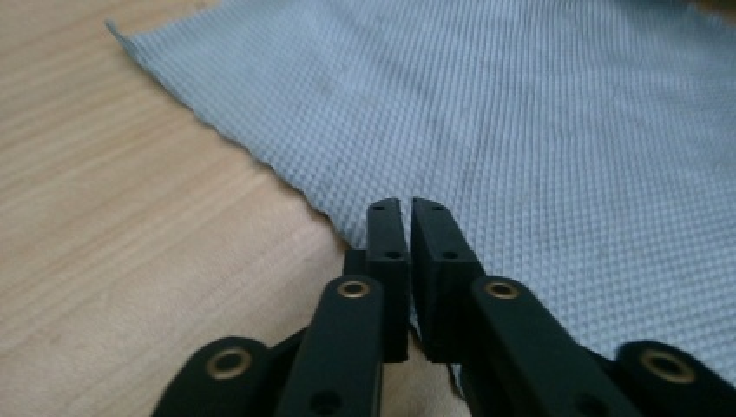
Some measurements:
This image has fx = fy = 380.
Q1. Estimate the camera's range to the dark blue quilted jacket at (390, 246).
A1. I can't see the dark blue quilted jacket here.

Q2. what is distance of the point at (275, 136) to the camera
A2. It's about 17.0 cm away.

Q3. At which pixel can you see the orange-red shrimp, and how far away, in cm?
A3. I don't see the orange-red shrimp anywhere in the frame.

